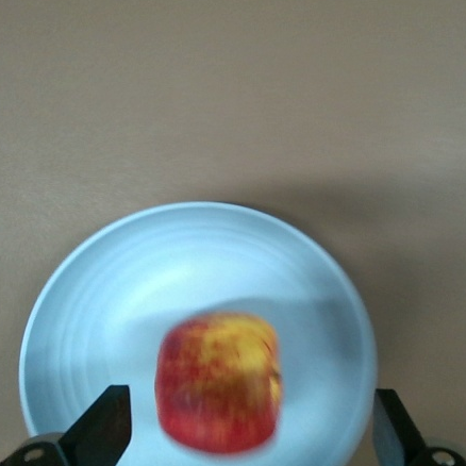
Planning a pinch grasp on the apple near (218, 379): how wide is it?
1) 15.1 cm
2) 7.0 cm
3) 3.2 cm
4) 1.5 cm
2
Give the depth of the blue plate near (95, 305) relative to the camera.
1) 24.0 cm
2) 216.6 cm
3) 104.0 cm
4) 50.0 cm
1
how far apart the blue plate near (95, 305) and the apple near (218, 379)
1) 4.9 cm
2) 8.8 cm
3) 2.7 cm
2
